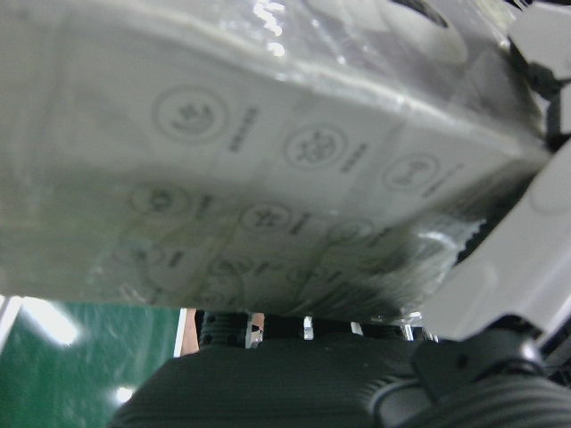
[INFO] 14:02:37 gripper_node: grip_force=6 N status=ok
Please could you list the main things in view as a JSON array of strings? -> ["pale box in clear wrapping", "dark gripper parts", "white robot parts", "glossy green surface"]
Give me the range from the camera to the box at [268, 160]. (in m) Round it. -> 0.08 m
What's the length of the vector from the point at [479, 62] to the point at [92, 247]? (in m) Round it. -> 0.11 m
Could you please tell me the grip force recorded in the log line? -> 6 N
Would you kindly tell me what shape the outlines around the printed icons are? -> The outlines around the icons are circular.
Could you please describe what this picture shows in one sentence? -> A pale box in shiny clear wrapping, printed with round icons and small text, is seen very close up above dark gripper parts, with a glossy green surface in the lower left.
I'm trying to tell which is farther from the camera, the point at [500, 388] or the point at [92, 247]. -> The point at [92, 247]
